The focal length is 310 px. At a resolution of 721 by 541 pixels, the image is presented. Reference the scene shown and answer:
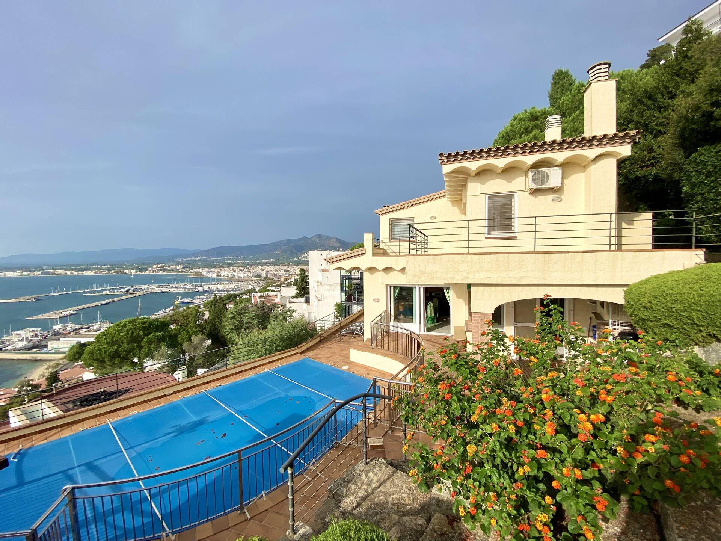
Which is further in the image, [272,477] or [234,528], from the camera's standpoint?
[272,477]

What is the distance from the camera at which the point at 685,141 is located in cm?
1016

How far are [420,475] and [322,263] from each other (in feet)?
142

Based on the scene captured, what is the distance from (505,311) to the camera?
33.5 feet

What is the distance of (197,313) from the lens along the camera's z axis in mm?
66938

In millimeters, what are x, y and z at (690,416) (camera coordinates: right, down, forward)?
(4550, 2015, 4281)

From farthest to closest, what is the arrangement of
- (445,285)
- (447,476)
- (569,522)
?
(445,285), (447,476), (569,522)

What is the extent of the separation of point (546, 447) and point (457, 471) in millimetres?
867

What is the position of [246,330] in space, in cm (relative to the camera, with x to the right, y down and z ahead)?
(-1611, 841, 4381)

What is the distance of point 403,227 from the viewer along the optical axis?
15070 millimetres

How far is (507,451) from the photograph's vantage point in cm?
272

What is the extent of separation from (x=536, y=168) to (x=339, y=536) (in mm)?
9981

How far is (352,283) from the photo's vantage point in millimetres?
37094

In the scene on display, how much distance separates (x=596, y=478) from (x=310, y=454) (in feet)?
18.1

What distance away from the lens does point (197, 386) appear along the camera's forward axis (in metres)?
10.7

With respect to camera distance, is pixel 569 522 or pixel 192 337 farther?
pixel 192 337

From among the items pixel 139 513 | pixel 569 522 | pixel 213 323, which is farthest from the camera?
pixel 213 323

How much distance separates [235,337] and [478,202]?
4013 cm

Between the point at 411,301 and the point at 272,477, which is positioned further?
the point at 411,301

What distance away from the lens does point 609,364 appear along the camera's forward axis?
10.5 ft

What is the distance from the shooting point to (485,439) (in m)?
2.77

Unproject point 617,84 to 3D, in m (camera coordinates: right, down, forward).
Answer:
(15.01, -10.83, 18.08)

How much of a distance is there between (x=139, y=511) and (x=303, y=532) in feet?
12.3
